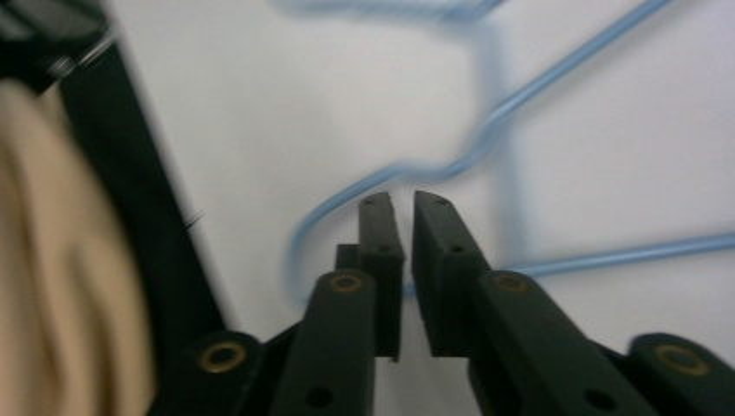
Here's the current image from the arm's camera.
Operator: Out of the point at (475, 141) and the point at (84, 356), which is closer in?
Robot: point at (475, 141)
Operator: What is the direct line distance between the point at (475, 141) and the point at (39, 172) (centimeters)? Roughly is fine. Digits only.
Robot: 23
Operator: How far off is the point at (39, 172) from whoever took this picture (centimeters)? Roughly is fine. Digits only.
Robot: 21
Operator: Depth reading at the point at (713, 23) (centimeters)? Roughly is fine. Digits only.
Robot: 12
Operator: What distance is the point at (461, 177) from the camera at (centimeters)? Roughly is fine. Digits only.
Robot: 13
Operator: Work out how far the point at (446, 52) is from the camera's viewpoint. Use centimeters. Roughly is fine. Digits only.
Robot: 14
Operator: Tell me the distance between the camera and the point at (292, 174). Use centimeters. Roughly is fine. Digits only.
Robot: 15
